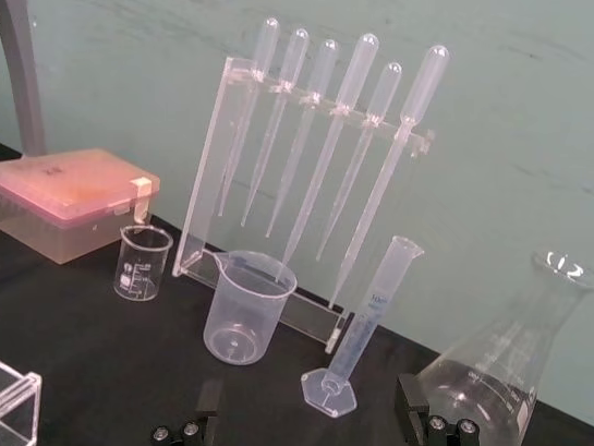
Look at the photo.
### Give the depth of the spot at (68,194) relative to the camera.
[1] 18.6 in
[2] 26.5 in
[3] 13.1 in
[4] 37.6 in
[3] 13.1 in

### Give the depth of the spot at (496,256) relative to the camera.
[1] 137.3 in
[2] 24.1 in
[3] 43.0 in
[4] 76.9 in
[2] 24.1 in

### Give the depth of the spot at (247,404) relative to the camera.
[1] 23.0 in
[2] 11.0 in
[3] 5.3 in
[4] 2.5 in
[2] 11.0 in

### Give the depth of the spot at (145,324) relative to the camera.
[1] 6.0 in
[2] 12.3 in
[2] 12.3 in

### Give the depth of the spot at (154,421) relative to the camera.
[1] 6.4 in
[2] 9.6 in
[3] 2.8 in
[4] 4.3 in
[2] 9.6 in

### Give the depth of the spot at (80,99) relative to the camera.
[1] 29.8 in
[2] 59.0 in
[1] 29.8 in

